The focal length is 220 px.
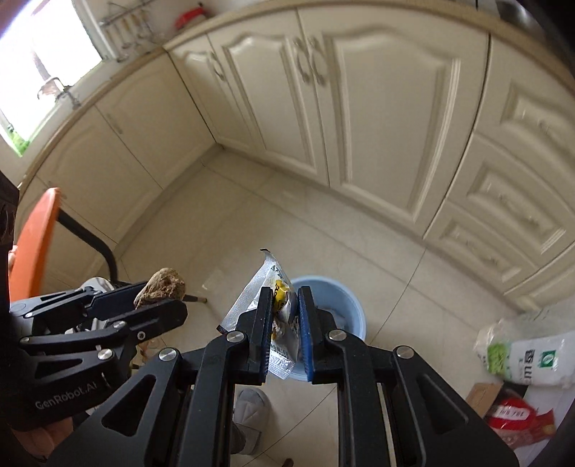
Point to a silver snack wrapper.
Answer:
[259, 284]

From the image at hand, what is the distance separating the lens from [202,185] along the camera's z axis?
1.198 m

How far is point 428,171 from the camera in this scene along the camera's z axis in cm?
47.1

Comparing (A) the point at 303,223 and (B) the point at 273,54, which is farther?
(A) the point at 303,223

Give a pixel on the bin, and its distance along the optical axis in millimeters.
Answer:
(341, 298), 563 millimeters

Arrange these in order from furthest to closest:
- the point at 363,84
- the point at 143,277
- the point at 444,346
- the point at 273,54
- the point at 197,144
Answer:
the point at 197,144, the point at 143,277, the point at 444,346, the point at 273,54, the point at 363,84

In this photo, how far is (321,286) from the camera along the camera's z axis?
57.6cm

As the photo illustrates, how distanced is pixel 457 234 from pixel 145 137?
138.7cm

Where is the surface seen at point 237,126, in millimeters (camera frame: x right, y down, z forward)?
(-212, -520, 946)

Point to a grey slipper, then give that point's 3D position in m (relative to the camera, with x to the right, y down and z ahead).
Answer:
[252,410], at (-0.097, 0.562, 0.549)

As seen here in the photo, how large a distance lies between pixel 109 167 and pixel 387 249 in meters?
1.321

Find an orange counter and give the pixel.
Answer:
(36, 237)

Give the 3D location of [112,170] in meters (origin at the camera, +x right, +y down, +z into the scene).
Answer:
(-0.850, -0.328, 0.834)

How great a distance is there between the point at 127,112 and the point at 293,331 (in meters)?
1.163

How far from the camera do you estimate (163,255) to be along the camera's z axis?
103.0cm

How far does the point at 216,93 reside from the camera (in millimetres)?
806

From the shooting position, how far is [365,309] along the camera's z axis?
2.341 feet

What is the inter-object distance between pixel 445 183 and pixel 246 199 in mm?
857

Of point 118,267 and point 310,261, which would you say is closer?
point 310,261

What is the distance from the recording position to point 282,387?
2.102 ft

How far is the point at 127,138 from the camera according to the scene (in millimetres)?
815
